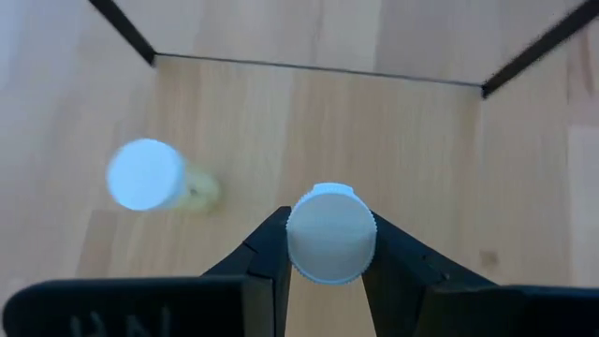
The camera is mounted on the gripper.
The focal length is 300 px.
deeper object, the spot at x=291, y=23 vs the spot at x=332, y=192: The spot at x=291, y=23
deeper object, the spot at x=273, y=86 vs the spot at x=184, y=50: The spot at x=184, y=50
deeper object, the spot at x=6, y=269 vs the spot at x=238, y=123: The spot at x=6, y=269
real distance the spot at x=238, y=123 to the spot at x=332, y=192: 107 millimetres
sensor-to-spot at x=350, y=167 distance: 173 millimetres
